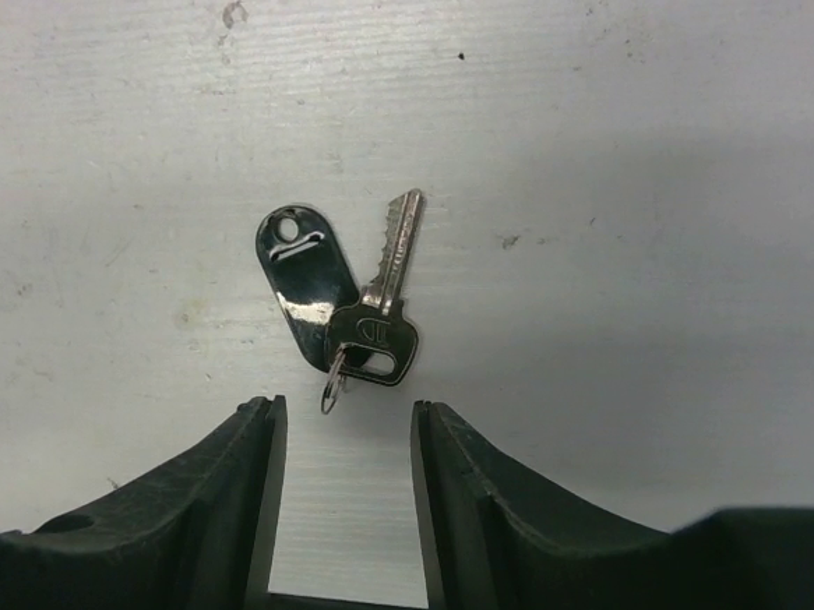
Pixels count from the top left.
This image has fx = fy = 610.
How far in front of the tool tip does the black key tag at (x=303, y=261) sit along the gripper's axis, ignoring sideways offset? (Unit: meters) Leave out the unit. 0.039
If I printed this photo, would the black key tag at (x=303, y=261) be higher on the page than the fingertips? yes
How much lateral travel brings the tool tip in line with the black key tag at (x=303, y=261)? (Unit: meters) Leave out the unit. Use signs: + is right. -0.012
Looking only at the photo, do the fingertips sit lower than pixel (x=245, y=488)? no
